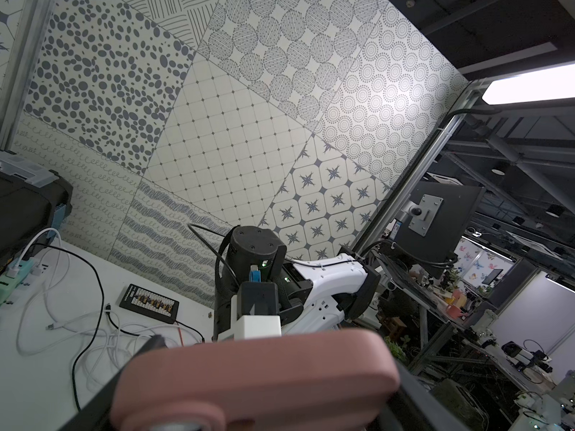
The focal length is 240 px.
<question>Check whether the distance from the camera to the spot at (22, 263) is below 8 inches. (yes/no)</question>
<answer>no</answer>
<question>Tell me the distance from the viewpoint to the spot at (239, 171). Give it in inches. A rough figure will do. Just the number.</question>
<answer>27</answer>
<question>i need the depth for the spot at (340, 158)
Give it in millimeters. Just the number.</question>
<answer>741</answer>
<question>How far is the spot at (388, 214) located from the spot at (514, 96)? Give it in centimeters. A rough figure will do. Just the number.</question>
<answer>38</answer>
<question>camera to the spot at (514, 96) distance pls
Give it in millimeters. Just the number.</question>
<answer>610</answer>
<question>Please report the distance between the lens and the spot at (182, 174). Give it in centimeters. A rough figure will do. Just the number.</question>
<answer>66</answer>
